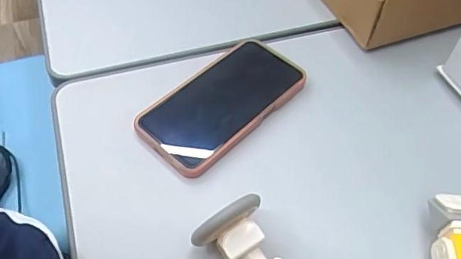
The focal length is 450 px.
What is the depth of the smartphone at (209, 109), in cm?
44.1
